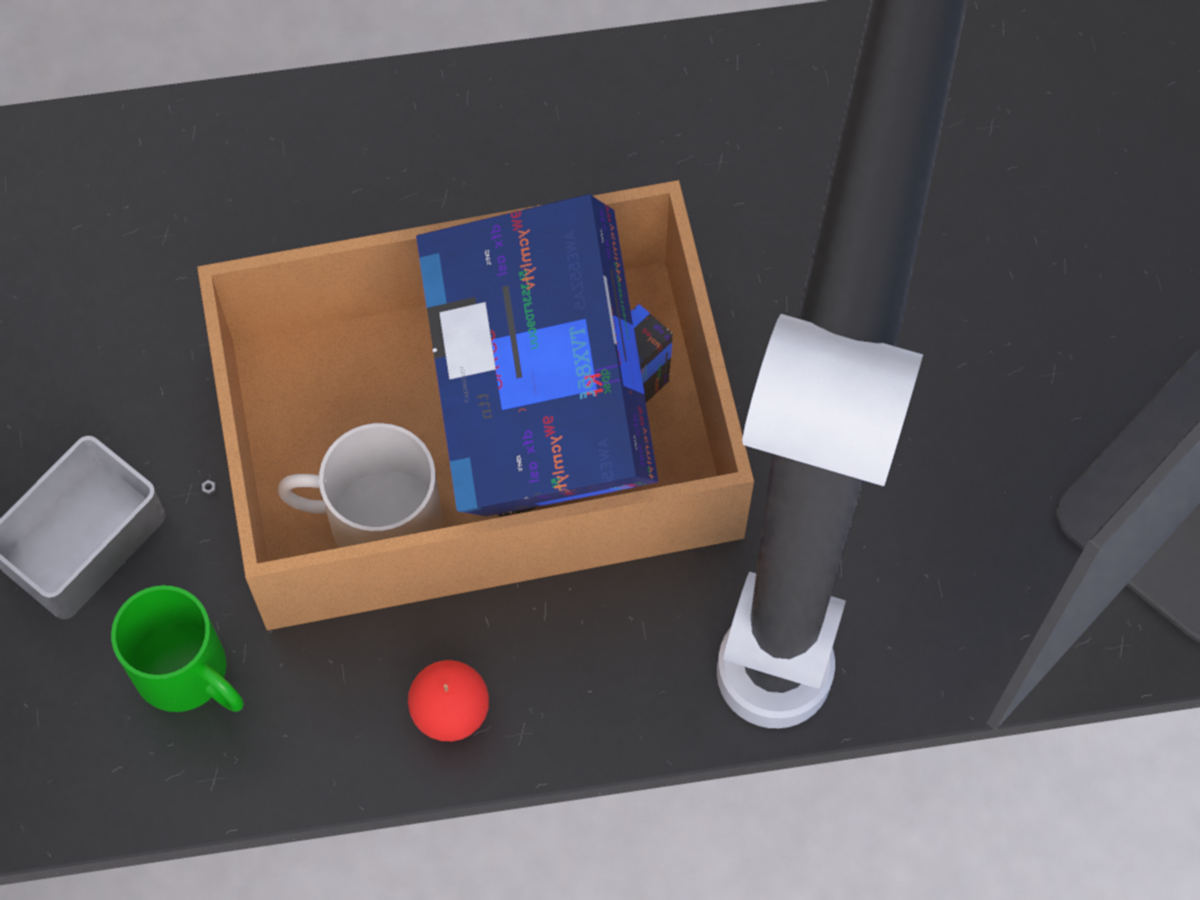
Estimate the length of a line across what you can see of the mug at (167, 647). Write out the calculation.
Actual size ≈ 10.0 cm
Edge pixels: (141, 591), (195, 706)
Size in pixels = √((195 − 141)² + (706 − 591)²) = 127 px
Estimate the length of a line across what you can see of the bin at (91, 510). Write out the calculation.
Actual size ≈ 12.7 cm
Edge pixels: (19, 585), (132, 468)
Size in pixels = √((132 − 19)² + (585 − 468)²) = 163 px
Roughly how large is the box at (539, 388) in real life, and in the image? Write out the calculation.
Actual size ≈ 21.5 cm
Edge pixels: (511, 212), (558, 501)
Size in pixels = √((558 − 511)² + (501 − 212)²) = 293 px
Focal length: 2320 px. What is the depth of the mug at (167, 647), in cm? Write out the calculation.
Depth = focal length × actual size ÷ size in pixels = 2320 × 10.0 ÷ 127 = 182.7 cm
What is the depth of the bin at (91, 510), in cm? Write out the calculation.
Depth = focal length × actual size ÷ size in pixels = 2320 × 12.7 ÷ 163 = 180.8 cm
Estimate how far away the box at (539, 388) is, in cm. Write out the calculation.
Depth = focal length × actual size ÷ size in pixels = 2320 × 21.5 ÷ 293 = 170.2 cm
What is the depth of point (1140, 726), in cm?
249.2
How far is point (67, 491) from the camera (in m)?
1.841
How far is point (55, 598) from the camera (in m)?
1.762
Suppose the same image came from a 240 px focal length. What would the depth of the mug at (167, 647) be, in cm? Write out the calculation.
Depth = focal length × actual size ÷ size in pixels = 240 × 10.0 ÷ 127 = 18.9 cm
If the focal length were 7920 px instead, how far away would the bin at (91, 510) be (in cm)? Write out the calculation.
Depth = focal length × actual size ÷ size in pixels = 7920 × 12.7 ÷ 163 = 617.1 cm
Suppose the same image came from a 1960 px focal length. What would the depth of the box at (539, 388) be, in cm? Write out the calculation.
Depth = focal length × actual size ÷ size in pixels = 1960 × 21.5 ÷ 293 = 143.8 cm
